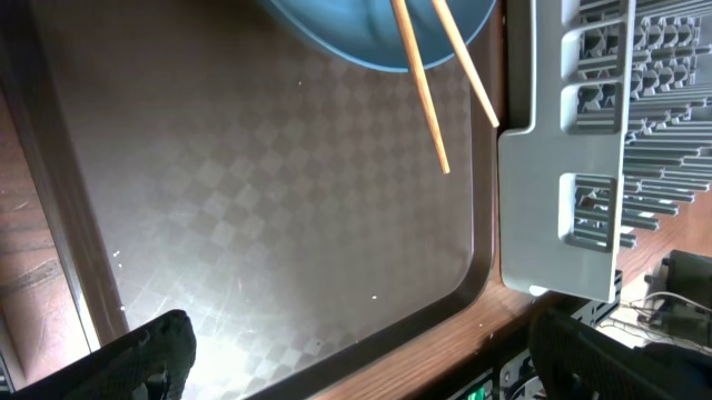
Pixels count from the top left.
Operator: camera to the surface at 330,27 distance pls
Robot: 21.6 centimeters
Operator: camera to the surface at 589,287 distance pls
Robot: 31.0 centimeters
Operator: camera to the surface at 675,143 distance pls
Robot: 46.0 centimeters
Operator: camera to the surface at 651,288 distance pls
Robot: 276.6 centimeters
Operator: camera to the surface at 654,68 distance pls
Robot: 47.1 centimeters
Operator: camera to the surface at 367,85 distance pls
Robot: 24.4 centimeters
